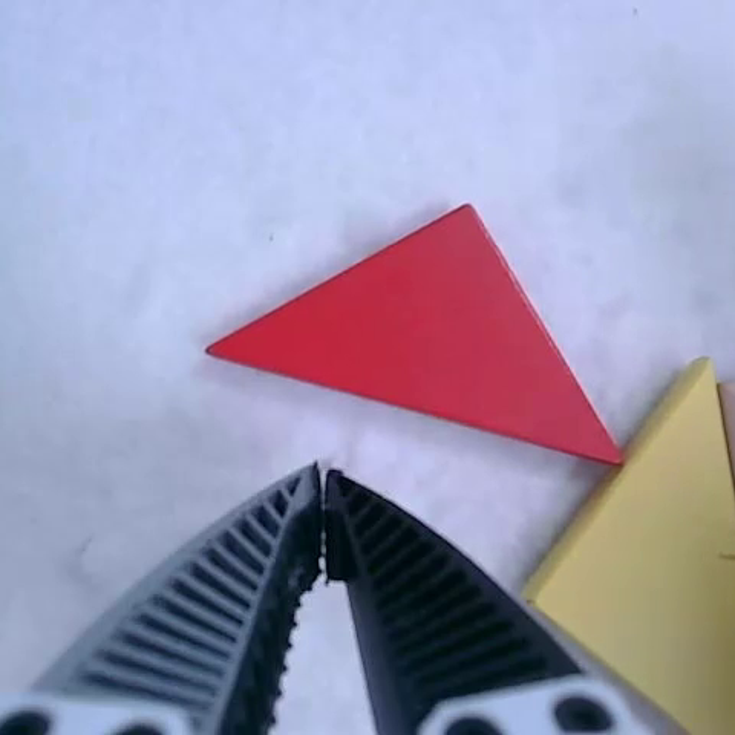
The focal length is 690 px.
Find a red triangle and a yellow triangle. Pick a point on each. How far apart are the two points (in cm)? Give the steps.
Red triangle: pixel (431, 339), depth ≈ 15.3 cm
Yellow triangle: pixel (653, 568), depth ≈ 14.8 cm
Gap across the image ≈ 6.8 cm
Depth gap = 15.3 - 14.8 = 0.5 cm
Distance = √(gap across the image² + depth gap²) = √(6.8² + 0.5²) = 6.8 cm
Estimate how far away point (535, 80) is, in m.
0.169
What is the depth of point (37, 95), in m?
0.166
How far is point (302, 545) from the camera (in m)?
0.111
